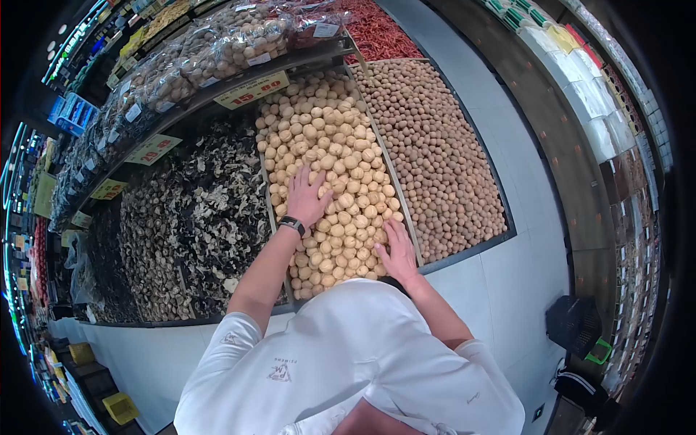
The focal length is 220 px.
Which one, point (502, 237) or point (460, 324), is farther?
point (502, 237)

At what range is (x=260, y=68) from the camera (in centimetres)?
45.7

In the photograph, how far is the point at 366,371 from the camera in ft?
0.721

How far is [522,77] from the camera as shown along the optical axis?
48.44 inches

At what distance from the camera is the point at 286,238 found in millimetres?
493

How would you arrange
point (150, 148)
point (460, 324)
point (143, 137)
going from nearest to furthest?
point (460, 324) < point (143, 137) < point (150, 148)

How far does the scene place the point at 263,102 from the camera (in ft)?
2.287

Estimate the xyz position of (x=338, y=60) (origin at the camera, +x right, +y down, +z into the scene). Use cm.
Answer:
(-0.1, -60.8, 67.1)

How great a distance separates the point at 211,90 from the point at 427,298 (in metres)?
0.784

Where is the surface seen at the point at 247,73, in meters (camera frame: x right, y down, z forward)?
(-0.249, -0.408, 0.469)

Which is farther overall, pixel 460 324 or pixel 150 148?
pixel 150 148

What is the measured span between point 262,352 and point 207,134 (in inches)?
29.07

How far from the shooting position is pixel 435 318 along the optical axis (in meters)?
0.442

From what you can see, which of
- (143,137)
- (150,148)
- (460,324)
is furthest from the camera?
(150,148)

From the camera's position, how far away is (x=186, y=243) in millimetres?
608

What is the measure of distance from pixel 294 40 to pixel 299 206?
1.387 feet

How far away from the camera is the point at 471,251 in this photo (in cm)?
63.1

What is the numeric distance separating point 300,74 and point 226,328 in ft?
2.693

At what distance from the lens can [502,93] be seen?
1.475 metres

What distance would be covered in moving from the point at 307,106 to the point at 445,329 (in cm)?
69.0

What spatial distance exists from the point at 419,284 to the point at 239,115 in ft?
2.760

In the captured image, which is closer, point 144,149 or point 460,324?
point 460,324

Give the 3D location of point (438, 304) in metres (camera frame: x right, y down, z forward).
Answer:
(0.235, 0.193, 0.461)
